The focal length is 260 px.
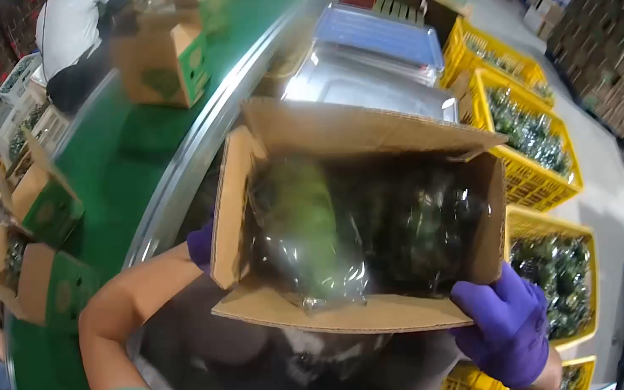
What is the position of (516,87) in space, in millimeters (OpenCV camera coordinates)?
(881, -455, 786)

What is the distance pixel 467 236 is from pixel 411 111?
0.351 meters

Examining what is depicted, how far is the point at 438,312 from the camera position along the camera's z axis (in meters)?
0.156

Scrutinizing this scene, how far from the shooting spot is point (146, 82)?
43.1 cm

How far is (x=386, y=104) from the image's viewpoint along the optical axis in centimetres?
46.1

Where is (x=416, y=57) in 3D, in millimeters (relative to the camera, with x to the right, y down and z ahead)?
(250, -331, 526)

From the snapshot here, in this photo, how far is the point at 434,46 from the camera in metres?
0.555

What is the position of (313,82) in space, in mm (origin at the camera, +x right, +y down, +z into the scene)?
(0, -224, 485)

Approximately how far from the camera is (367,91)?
0.478m

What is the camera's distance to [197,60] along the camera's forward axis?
440 millimetres

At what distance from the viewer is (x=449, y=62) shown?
3.311 feet

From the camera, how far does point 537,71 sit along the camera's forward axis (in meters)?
0.982

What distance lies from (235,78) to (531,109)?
123.3 centimetres

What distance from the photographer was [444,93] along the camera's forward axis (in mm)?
506
